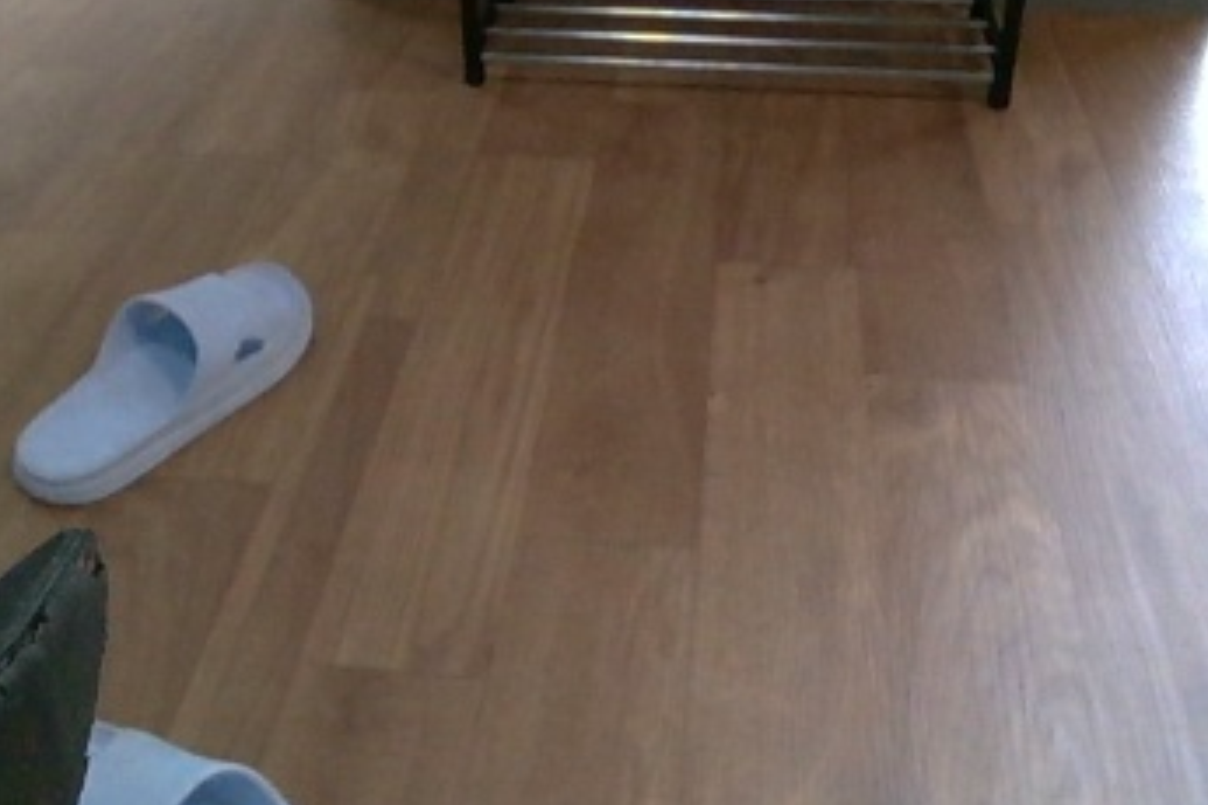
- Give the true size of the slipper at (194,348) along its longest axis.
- I'd guess 22.5cm.
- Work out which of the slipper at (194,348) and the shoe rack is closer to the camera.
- I'd say the slipper.
